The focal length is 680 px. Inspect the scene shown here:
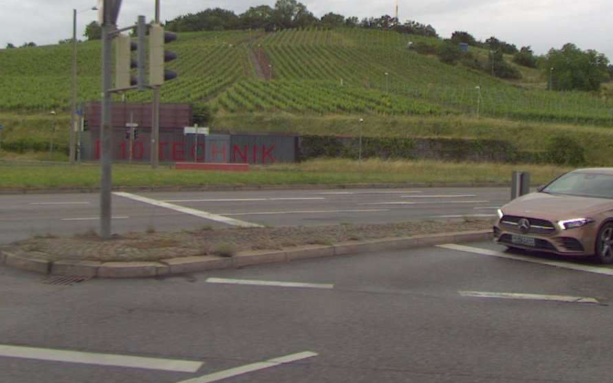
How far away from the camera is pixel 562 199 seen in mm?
11102

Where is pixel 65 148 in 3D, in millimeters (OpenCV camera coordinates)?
(-22390, -3845, 61570)

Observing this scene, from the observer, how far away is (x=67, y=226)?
1068 cm

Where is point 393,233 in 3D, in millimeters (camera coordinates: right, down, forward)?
(1485, 678, 11780)

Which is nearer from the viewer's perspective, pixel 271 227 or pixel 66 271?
pixel 66 271

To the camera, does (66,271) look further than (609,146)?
No

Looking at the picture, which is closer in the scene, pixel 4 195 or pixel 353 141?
pixel 4 195

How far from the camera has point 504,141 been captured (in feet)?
213

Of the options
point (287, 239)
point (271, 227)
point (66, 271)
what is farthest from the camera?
point (271, 227)

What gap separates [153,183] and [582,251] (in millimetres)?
14740

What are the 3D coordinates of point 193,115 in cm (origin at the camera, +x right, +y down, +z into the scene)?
(-1123, -721, 6629)

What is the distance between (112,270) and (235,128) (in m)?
52.1

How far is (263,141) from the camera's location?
60156 millimetres

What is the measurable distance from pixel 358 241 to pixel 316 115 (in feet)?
190

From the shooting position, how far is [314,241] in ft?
34.7

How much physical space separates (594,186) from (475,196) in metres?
8.28

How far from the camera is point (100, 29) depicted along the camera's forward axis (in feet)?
33.2

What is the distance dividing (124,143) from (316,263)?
52.2 meters

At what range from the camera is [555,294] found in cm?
790

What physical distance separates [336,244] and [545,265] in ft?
9.96

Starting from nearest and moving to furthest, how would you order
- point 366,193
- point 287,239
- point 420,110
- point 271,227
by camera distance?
1. point 287,239
2. point 271,227
3. point 366,193
4. point 420,110

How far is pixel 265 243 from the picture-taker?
33.0ft

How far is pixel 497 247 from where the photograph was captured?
11.5 m
